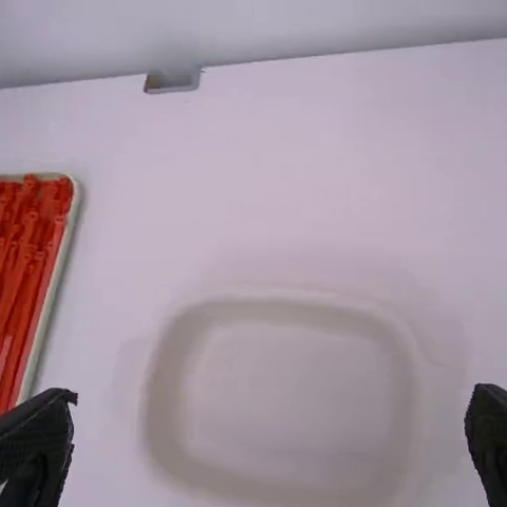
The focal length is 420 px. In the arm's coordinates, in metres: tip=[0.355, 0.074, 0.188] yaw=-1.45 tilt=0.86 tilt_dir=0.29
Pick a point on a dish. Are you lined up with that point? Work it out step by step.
Dish: pixel (289, 391)
Spot straight below the gripper: (333, 422)
Offset right in the image ≈ -0.031 m
Offset up in the image ≈ 0.022 m
Image right, in the arm's axes = (cos(yaw), sin(yaw)) = (cos(-1.45), sin(-1.45)) = (0.121, -0.993)
Image up, in the arm's axes = (-sin(yaw), cos(yaw)) = (0.993, 0.121)
Move = offset right × image right + offset up × image up = -0.031 × (0.121, -0.993) + 0.022 × (0.993, 0.121) = (0.018, 0.033) m
Goal = tip + move = (0.355, 0.074) + (0.018, 0.033) = (0.373, 0.107) m
Distance to move = √(0.018² + 0.033²) = 0.038 m
Lined up (within 0.02 m)? 0.038 ≥ 0.02, so no
